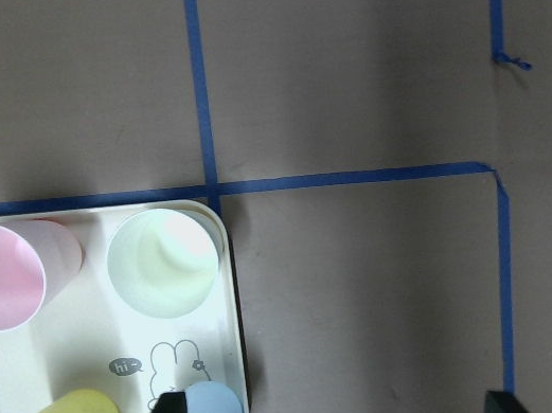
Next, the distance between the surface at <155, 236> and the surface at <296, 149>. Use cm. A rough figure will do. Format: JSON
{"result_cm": 14}

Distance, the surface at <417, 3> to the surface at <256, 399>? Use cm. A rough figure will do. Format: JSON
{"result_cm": 36}

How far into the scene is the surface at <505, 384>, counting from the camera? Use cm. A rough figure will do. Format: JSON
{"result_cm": 42}

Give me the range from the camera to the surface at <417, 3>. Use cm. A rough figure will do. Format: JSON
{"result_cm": 39}

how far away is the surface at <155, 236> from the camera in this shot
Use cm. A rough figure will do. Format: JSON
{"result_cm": 42}

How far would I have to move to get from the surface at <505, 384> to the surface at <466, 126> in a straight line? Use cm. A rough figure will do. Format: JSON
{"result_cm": 23}

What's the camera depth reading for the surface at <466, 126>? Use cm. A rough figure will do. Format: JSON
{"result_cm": 40}

